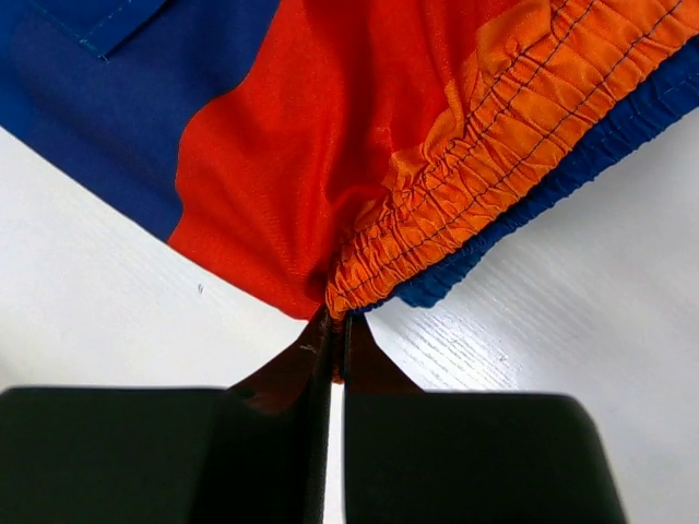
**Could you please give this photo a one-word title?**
Garment

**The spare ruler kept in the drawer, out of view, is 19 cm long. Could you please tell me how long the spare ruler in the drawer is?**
The spare ruler in the drawer is 19 cm long.

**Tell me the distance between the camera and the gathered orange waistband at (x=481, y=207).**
117 millimeters

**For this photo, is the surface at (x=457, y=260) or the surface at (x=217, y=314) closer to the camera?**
the surface at (x=457, y=260)

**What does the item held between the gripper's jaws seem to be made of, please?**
Thin woven fabric

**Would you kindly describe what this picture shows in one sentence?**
A dark gripper pinches the gathered orange edge of a red, orange and blue garment above a pale, shiny surface.

